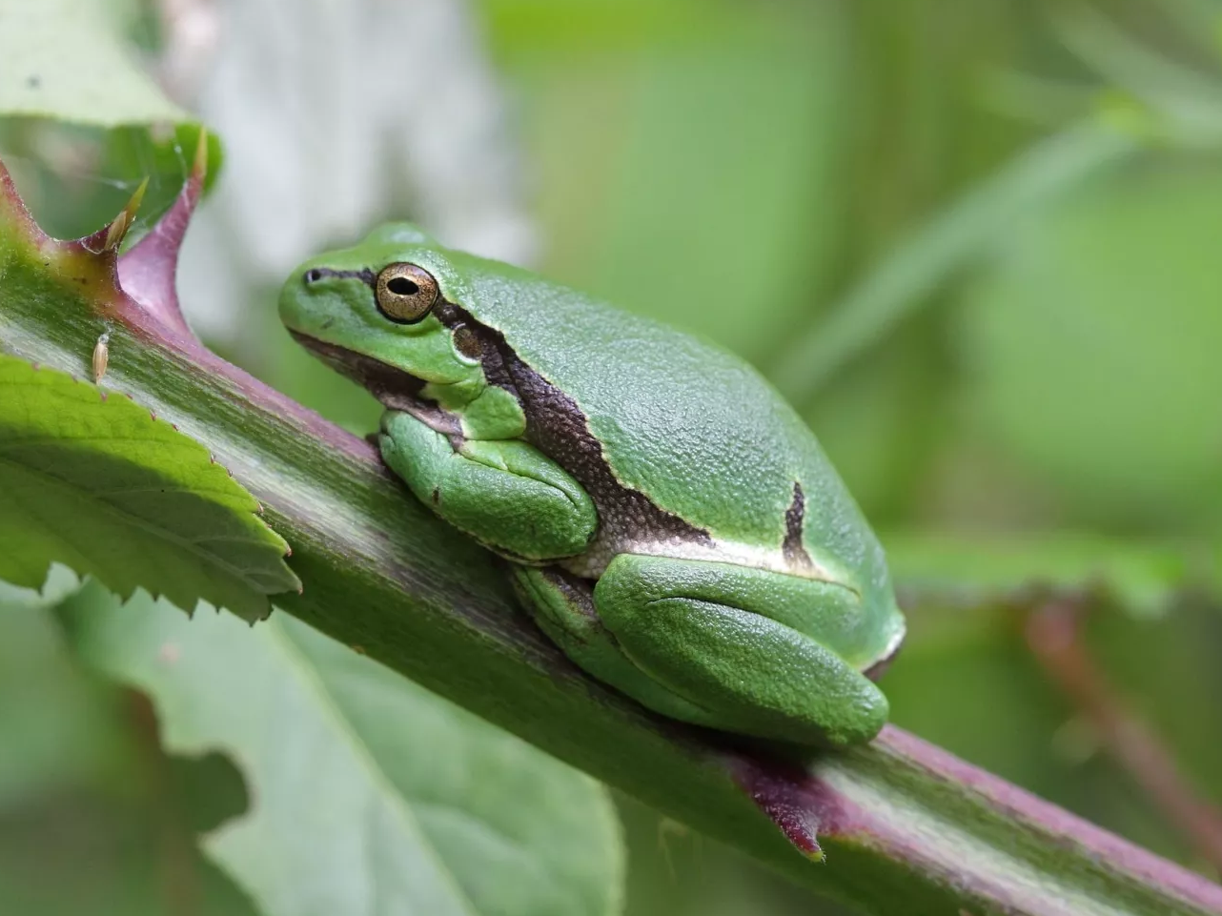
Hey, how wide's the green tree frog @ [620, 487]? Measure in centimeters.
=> I'd say 1.8 cm.
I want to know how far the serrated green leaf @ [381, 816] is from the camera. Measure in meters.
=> 0.091 m from the camera.
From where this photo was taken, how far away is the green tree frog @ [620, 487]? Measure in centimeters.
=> The camera is 9.1 cm from the green tree frog @ [620, 487].
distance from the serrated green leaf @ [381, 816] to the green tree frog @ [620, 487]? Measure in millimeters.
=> Just about 22 mm.
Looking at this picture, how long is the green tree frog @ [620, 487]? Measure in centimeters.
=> About 4.0 cm, I think.
